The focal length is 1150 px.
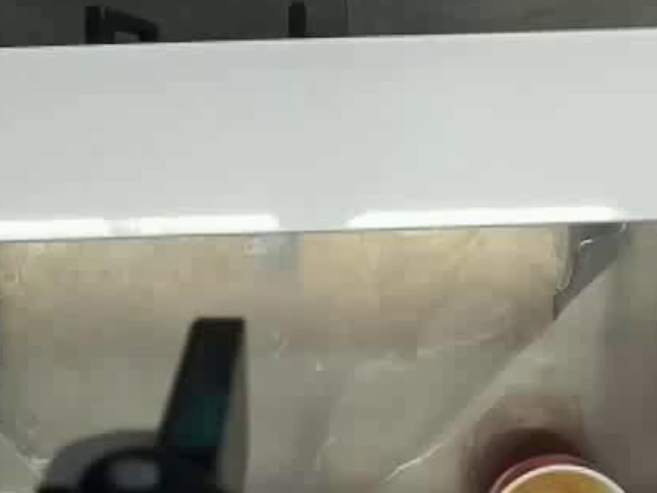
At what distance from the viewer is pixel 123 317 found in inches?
27.34

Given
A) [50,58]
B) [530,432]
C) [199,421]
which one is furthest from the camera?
[530,432]

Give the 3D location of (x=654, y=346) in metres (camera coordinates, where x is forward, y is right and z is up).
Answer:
(0.703, 0.199, -0.061)

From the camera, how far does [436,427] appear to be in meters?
0.710

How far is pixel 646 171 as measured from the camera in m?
0.510

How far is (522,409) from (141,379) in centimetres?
23.4

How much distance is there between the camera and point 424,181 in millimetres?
510

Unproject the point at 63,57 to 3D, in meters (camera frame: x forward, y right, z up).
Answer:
(0.501, -0.115, 0.082)

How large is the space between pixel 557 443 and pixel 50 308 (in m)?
0.321

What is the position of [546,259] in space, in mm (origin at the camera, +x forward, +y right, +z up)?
(693, 131, -8)

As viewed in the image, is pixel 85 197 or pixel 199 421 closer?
pixel 199 421

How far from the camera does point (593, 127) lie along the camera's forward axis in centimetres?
50.6

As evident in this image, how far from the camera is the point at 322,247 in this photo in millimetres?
690

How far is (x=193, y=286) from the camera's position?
0.692 meters

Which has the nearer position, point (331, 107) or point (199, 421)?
point (199, 421)

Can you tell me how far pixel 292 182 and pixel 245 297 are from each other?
0.197 metres

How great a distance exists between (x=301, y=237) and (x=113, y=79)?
214 millimetres

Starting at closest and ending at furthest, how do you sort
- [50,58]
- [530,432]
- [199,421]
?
[199,421]
[50,58]
[530,432]

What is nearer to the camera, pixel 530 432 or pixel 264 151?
pixel 264 151

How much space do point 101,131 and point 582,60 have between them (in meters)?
0.213

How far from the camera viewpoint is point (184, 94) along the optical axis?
50.3cm

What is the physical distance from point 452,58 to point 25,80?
18.6 cm

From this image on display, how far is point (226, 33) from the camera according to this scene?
149.0cm
